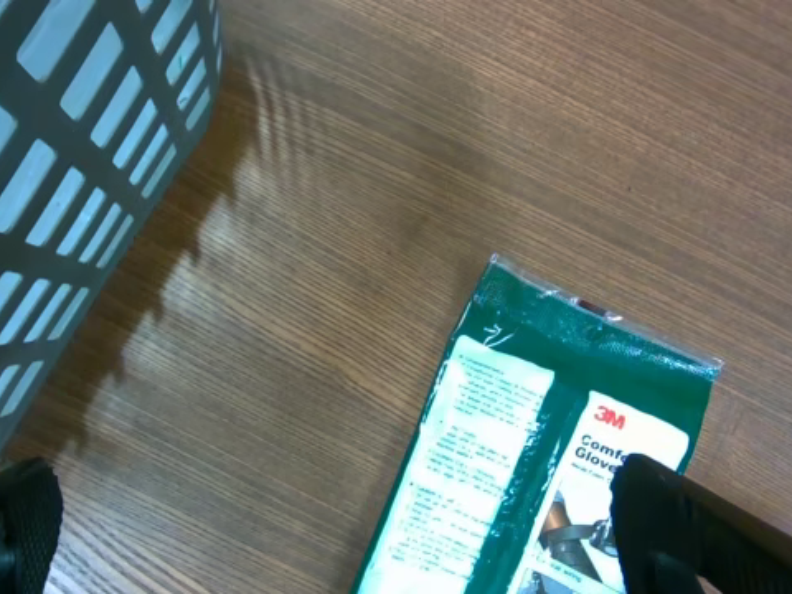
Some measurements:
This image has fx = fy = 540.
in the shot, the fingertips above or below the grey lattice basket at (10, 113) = below
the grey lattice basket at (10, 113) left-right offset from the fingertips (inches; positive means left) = 3
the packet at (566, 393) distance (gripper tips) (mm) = 209
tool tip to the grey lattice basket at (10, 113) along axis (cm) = 6
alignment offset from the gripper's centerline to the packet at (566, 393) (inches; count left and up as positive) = -4, -4
